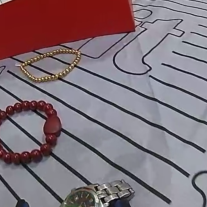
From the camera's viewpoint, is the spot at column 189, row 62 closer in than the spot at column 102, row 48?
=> Yes.
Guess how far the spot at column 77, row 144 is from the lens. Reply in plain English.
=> Close to 15.8cm.
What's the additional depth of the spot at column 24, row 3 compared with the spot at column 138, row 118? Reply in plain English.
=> It's 5.3cm farther away.
